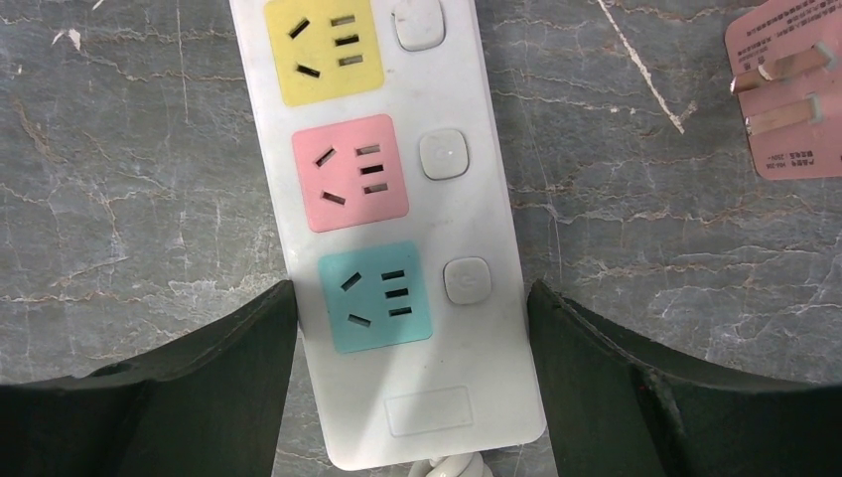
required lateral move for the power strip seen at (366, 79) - Left.
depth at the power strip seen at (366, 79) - 5 inches.
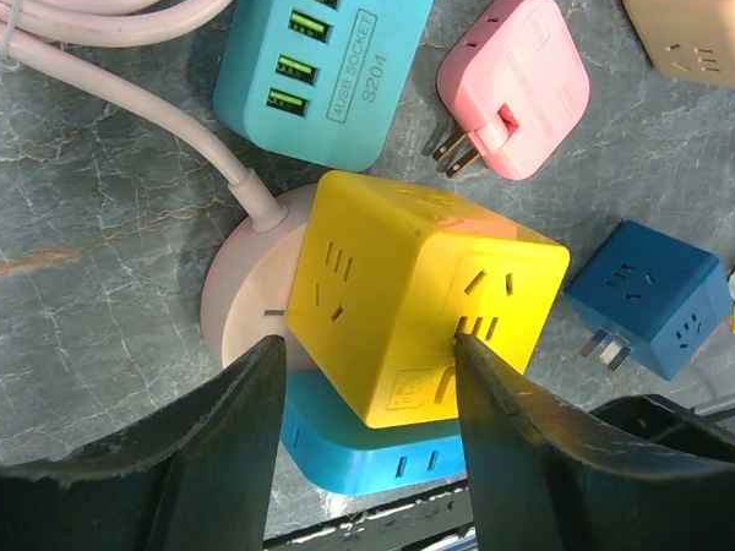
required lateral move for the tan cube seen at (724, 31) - Right.
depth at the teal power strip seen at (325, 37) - 6 inches.
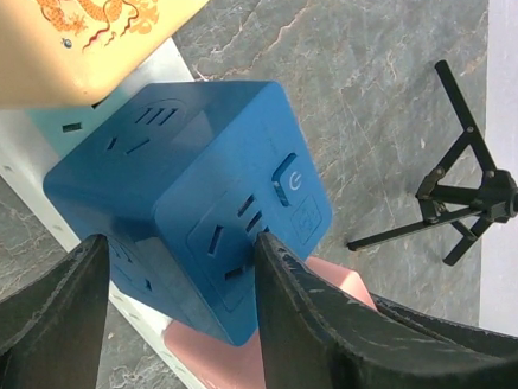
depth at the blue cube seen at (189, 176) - 5 inches.
